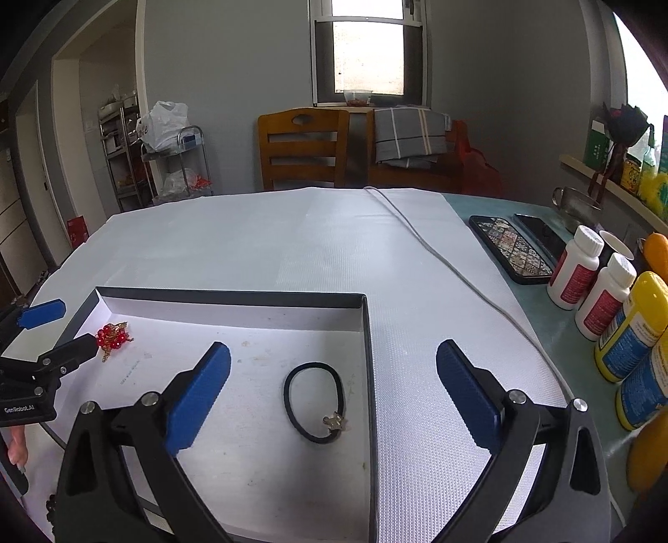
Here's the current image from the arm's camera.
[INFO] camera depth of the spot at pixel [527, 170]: 0.692 m
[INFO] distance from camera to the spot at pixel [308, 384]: 0.170 m
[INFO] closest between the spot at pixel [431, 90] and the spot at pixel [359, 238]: the spot at pixel [359, 238]
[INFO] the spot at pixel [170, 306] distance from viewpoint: 0.204 m
